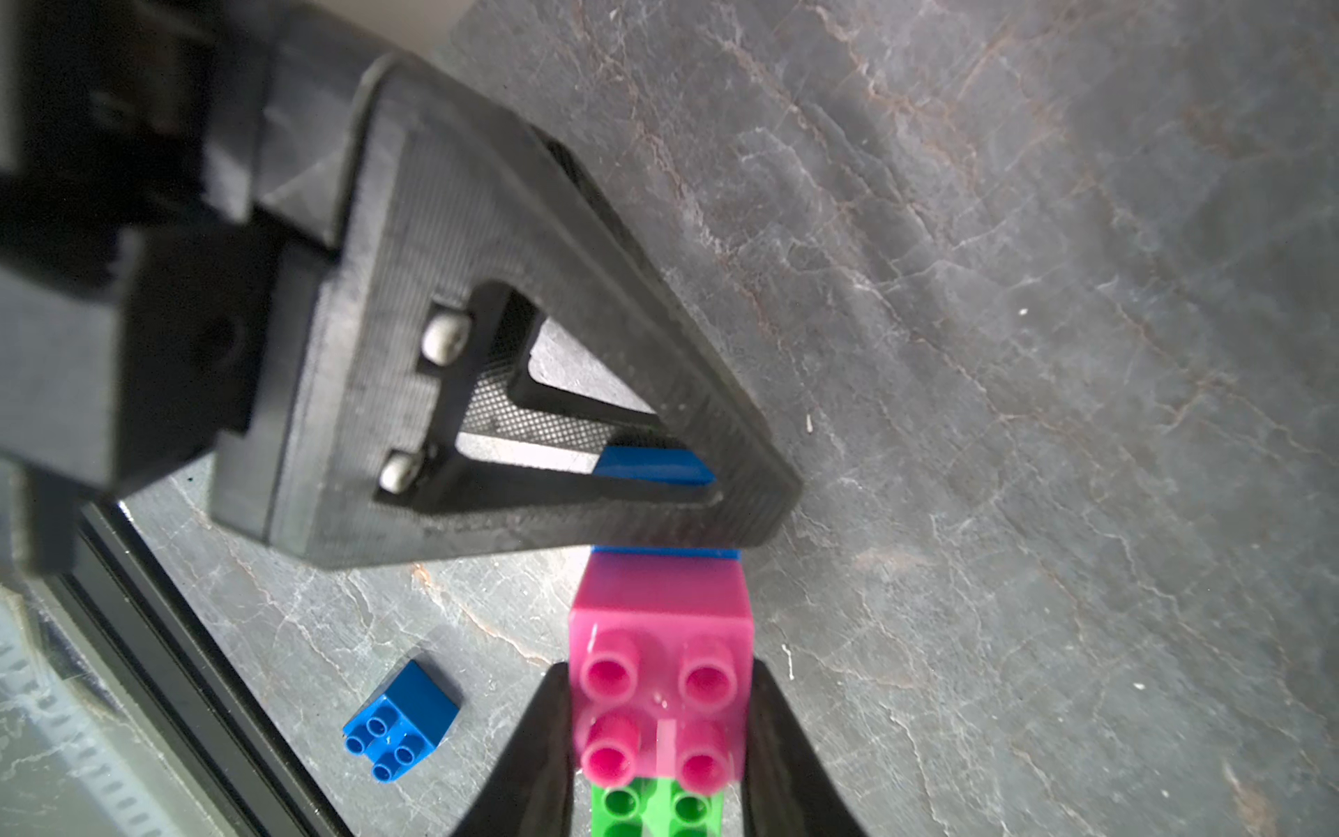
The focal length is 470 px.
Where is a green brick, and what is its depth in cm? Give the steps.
Pixel: (648, 809)
Edge pixels: (593, 807), (722, 807)
Span in the image = 722 - 593 = 129 px
Physical span ≈ 2.5 cm
Distance = focal length · physical span / span in the image = 470 · 2.5 / 129 = 9.1 cm
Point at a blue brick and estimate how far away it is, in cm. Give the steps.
Pixel: (397, 730)
Edge pixels: (373, 699), (428, 754)
Span in the image = √((428 - 373)² + (754 - 699)²) = 78 px
Physical span ≈ 3.2 cm
Distance = focal length · physical span / span in the image = 470 · 3.2 / 78 = 19.3 cm
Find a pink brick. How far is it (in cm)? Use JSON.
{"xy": [662, 614], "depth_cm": 7.9}
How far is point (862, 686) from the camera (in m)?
0.185
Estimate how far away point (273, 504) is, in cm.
6.6
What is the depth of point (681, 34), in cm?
14.3
